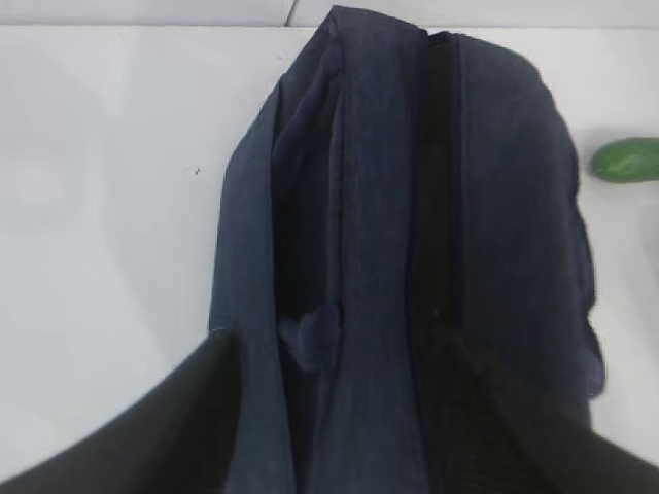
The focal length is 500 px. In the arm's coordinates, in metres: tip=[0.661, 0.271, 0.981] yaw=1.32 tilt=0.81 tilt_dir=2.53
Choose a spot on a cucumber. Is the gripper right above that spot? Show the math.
Cucumber: at (626, 160)
Spot straight below the gripper: (210, 409)
Gap right in the picture ≈ 0.320 m
Gap up in the picture ≈ 0.205 m
Picture right, in the arm's axes = (cos(yaw), sin(yaw)) = (cos(1.32), sin(1.32)) = (0.248, 0.969)
Picture up, in the arm's axes = (-sin(yaw), cos(yaw)) = (-0.969, 0.248)
Move = gap right * picture right + gap up * picture up = 0.320 * (0.248, 0.969) + 0.205 * (-0.969, 0.248) = (-0.119, 0.361) m
Goal = tip + move = (0.661, 0.271) + (-0.119, 0.361) = (0.542, 0.632) m
Length of the move = sqrt((-0.119)^2 + 0.361^2) = 0.380 m
Lined up (within 0.02 m)? 0.380 >= 0.02, so no
